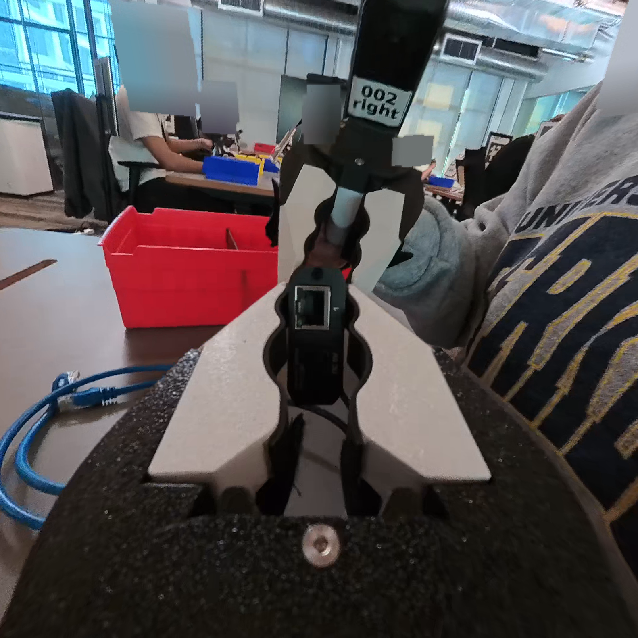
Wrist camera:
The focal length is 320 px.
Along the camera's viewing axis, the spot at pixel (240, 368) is 9 cm out.
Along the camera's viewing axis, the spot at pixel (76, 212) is 178 cm out.
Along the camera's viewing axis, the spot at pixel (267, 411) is 8 cm out.
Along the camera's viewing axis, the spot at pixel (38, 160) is 360 cm out.
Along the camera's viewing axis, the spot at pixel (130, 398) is 28 cm out.
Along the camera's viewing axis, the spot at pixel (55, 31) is 409 cm out.
